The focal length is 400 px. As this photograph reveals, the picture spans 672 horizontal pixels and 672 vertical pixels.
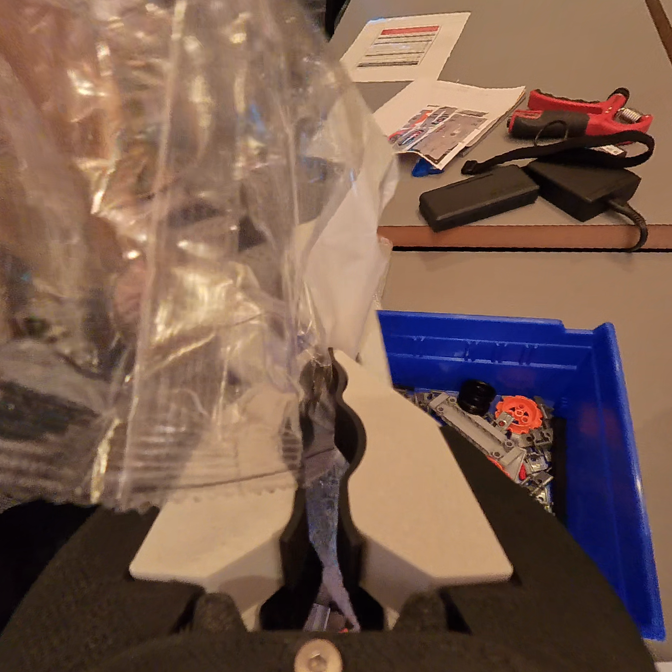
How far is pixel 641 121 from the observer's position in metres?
0.561

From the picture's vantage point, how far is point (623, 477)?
0.252 meters

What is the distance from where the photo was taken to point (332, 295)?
0.149 meters

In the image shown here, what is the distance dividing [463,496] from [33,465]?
7.6 centimetres

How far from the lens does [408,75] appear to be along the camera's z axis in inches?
31.27

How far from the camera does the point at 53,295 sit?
0.230ft

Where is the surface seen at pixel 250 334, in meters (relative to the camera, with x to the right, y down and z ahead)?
(-0.021, 0.001, 0.099)

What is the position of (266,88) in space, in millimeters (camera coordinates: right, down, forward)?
(-18, -63, 115)

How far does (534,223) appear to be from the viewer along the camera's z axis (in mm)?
500

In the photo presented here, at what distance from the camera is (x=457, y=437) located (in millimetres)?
90

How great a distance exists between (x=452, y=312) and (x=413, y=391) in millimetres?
120

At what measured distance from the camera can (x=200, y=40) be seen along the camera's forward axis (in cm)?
10.1

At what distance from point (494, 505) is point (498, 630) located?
0.023 meters

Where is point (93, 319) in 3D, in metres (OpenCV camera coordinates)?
(-0.044, -0.002, 0.073)

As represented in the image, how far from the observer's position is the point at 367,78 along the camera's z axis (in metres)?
0.815
